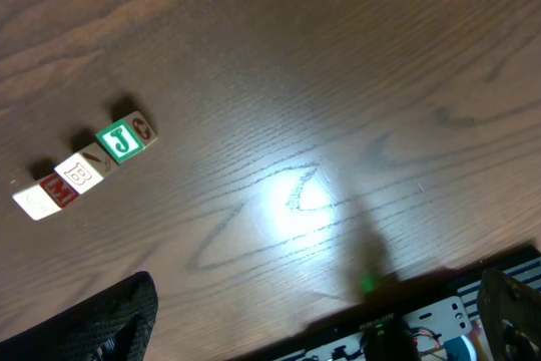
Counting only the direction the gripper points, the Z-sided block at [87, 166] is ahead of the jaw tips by nineteen centimetres.
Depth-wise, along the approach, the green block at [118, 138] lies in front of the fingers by nineteen centimetres.
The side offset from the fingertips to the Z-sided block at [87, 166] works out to twenty centimetres left.
